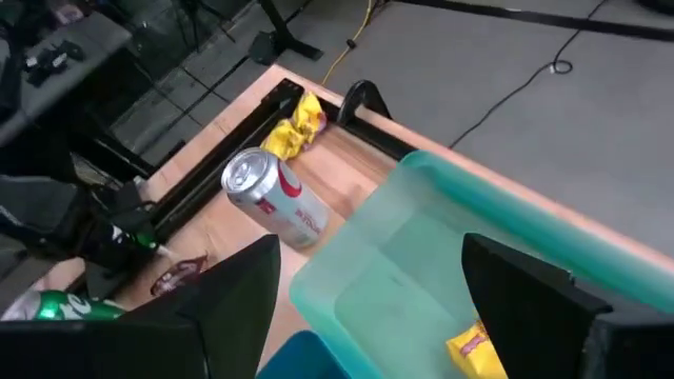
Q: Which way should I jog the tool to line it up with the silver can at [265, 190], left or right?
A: left
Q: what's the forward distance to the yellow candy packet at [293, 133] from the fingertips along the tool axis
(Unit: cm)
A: 40.8 centimetres
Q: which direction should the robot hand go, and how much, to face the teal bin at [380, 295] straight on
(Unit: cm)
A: 2.6 centimetres right; 16.1 centimetres down
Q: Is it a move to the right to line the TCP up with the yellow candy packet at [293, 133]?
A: no
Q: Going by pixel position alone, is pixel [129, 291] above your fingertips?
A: no
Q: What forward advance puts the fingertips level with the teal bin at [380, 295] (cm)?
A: 18.4 centimetres
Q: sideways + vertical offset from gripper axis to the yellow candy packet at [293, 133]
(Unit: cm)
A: 8.6 centimetres left; 4.4 centimetres down
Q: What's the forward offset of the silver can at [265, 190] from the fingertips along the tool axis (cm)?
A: 20.6 centimetres
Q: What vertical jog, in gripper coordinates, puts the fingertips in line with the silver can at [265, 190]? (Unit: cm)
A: 5.8 centimetres down
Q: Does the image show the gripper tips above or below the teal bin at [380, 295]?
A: above
